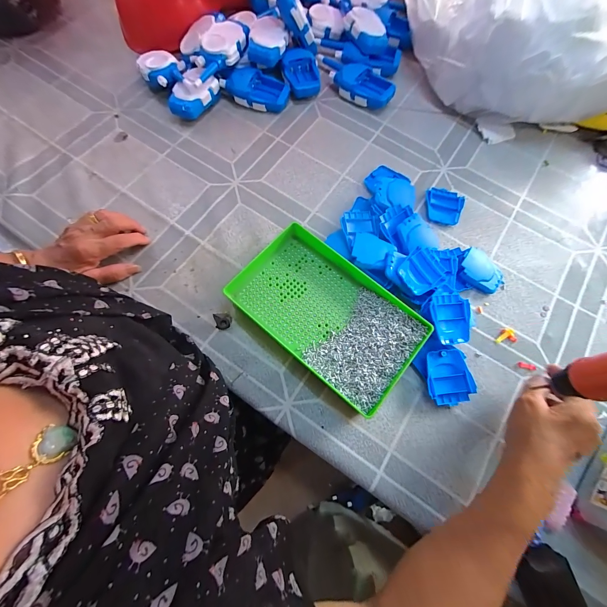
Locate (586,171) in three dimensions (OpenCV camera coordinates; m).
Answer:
(0.473, -0.221, 0.461)

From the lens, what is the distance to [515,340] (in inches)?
14.78

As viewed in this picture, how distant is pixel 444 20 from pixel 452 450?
62.2 cm

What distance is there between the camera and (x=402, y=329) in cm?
35.8

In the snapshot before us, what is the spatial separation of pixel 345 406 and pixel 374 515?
744 mm

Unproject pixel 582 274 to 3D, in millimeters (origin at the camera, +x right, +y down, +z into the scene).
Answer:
(411, -42, 406)

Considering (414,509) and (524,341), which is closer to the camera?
(414,509)

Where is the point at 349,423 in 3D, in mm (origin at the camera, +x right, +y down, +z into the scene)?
(58, 151, 347)

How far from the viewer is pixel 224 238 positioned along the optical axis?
1.383ft

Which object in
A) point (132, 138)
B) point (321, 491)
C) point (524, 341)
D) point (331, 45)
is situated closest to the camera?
point (524, 341)

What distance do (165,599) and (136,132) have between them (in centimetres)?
60.2

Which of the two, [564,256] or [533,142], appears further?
[533,142]

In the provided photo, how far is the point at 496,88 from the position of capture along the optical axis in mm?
419

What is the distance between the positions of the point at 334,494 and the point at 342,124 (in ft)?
3.280

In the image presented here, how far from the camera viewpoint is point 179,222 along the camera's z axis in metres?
0.427

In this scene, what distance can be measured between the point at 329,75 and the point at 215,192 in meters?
0.309

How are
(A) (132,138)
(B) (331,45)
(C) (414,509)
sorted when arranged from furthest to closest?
(B) (331,45), (A) (132,138), (C) (414,509)

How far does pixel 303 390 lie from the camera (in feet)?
1.175

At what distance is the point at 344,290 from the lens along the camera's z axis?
39.4 centimetres

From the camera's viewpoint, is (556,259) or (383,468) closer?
(383,468)

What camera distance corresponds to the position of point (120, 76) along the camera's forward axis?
0.510 metres

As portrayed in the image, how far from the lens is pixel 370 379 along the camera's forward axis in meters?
0.340

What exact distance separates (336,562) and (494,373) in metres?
0.491
